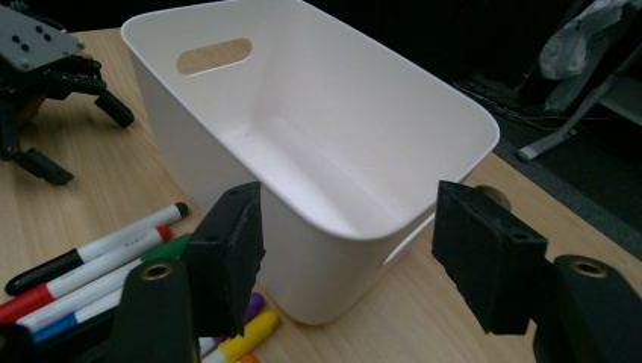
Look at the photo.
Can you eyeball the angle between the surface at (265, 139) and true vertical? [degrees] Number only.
88
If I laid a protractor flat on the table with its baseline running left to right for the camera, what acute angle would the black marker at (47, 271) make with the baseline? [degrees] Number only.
42
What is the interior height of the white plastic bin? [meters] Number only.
0.144
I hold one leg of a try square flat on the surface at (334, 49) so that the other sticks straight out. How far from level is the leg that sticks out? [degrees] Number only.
1
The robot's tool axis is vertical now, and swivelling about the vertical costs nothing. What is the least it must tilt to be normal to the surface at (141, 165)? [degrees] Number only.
0
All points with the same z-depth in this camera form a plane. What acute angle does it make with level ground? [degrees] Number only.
43
